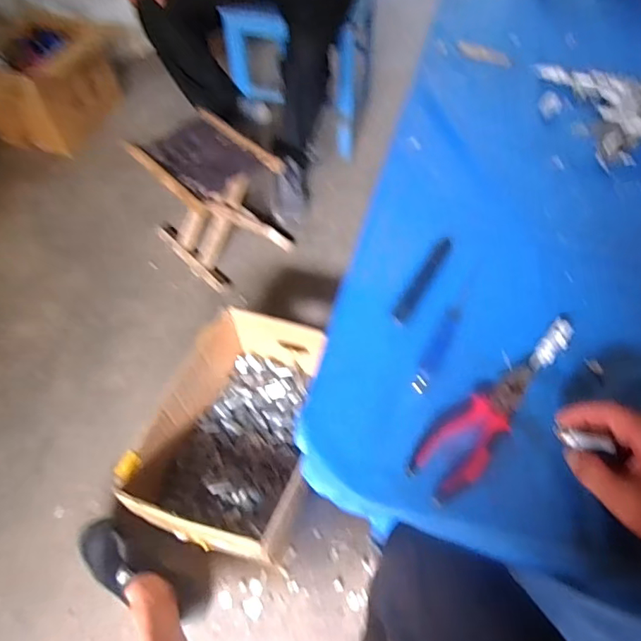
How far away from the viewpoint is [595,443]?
401 mm

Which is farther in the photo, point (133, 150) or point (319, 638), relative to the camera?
point (133, 150)

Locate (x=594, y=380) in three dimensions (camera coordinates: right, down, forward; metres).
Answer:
(0.275, 0.061, 0.474)

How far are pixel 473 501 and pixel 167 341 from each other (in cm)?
106.8

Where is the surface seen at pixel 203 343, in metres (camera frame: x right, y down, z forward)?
(-0.245, 0.049, 1.091)

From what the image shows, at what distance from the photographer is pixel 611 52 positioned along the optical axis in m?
0.867

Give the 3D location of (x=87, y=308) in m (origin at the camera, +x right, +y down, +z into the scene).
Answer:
(-0.618, -0.030, 1.406)

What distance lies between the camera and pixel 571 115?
730mm

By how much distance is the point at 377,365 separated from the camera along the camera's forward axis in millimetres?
496

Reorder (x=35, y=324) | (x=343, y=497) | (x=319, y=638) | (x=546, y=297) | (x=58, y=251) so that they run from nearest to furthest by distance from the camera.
(x=343, y=497) → (x=546, y=297) → (x=319, y=638) → (x=35, y=324) → (x=58, y=251)

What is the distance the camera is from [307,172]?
5.147 feet

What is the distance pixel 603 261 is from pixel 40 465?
1.173 m

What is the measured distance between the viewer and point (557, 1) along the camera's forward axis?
97.5cm

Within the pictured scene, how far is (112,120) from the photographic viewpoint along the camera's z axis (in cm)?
190.5

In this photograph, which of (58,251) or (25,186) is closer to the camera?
(58,251)

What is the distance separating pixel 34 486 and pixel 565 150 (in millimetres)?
1216

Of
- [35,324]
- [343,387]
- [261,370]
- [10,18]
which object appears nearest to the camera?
[343,387]

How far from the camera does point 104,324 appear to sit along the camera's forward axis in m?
1.296

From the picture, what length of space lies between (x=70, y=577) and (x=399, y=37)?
2.134 m

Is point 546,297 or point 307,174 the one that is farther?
point 307,174

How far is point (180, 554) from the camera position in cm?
94.2

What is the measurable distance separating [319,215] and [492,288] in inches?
41.07

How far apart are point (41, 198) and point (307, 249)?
0.972 metres
